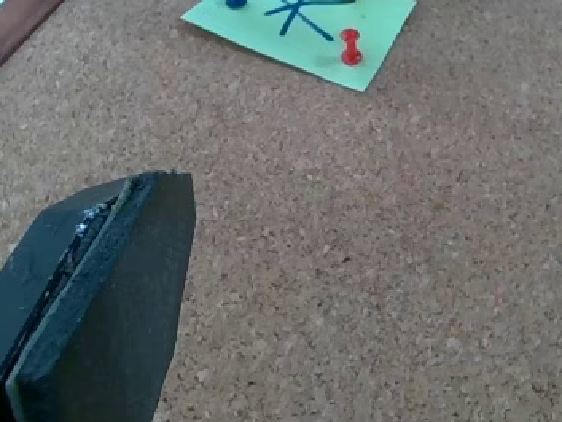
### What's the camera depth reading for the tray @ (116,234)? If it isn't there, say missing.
missing

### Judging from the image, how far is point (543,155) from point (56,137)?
0.160m

